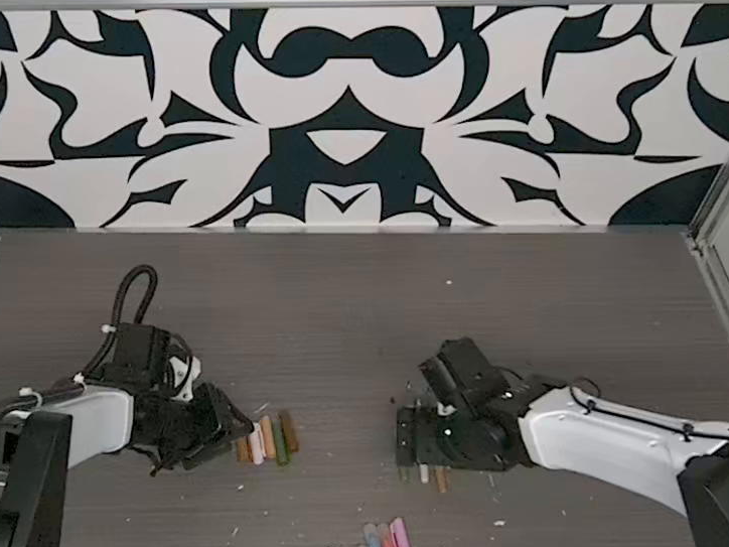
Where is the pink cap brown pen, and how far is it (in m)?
(405, 546), 0.893 m
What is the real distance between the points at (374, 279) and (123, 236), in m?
0.41
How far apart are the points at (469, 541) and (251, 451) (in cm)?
28.9
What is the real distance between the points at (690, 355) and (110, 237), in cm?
90.8
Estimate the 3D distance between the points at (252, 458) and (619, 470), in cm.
49.4
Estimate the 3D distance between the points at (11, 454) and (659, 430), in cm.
46.5
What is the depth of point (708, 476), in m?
0.49
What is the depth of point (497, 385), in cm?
76.0
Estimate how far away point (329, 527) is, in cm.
91.9
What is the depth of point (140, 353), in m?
0.82
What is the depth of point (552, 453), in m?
0.66
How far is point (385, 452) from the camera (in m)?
0.98
